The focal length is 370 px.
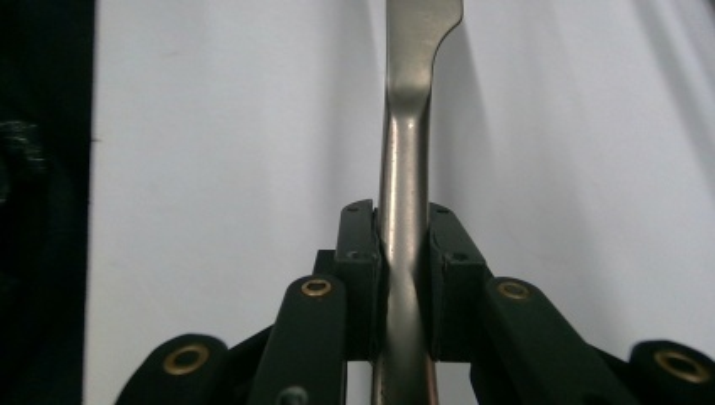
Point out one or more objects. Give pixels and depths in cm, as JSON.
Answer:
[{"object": "metal handle", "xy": [402, 253], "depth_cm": 8.5}]

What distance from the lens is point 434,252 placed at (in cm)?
8.1

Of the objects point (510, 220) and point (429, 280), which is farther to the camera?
point (510, 220)

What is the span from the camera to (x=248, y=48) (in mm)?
153

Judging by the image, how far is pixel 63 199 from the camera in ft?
0.732

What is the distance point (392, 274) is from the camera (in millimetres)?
83

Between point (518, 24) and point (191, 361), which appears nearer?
point (191, 361)

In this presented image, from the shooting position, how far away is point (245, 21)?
157mm

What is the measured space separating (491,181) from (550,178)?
0.023 m

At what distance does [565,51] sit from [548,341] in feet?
0.466

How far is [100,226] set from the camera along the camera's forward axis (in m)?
0.132

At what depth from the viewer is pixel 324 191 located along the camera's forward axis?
5.35 inches

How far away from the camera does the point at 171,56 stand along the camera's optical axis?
0.499ft

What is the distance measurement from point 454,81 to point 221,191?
0.101 m

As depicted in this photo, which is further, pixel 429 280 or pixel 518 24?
pixel 518 24

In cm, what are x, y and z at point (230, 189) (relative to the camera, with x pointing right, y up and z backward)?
(-4.7, 0.5, -13.6)

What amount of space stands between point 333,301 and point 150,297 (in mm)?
90

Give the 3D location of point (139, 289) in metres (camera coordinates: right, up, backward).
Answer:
(-0.075, -0.030, -0.126)
